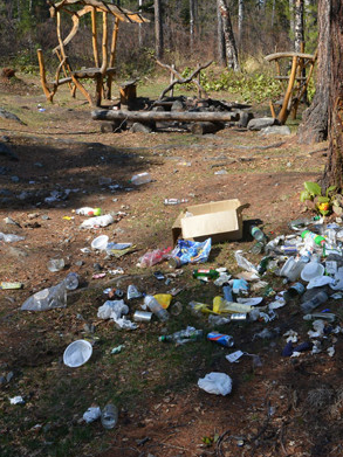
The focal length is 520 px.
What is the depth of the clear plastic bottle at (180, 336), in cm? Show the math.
Opposite edges: (161, 341), (201, 330)
True size ≈ 26.6 cm
Size in the image = √((201 - 161)² + (341 - 330)²) = 41 px
Depth = focal length · true size / size in the image = 520 · 26.6 / 41 = 337.4 cm
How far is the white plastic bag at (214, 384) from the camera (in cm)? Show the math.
Opposite edges: (197, 384), (232, 384)
True size ≈ 18.9 cm
Size in the image = 232 - 197 = 35 px
Depth = focal length · true size / size in the image = 520 · 18.9 / 35 = 280.8 cm
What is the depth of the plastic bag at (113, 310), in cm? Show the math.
Opposite edges: (97, 311), (129, 308)
True size ≈ 21.6 cm
Size in the image = √((129 - 97)² + (311 - 308)²) = 32 px
Depth = focal length · true size / size in the image = 520 · 21.6 / 32 = 351.0 cm
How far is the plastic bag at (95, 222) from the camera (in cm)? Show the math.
Opposite edges: (79, 225), (114, 218)
True size ≈ 36.7 cm
Size in the image = √((114 - 79)² + (225 - 218)²) = 36 px
Depth = focal length · true size / size in the image = 520 · 36.7 / 36 = 530.1 cm
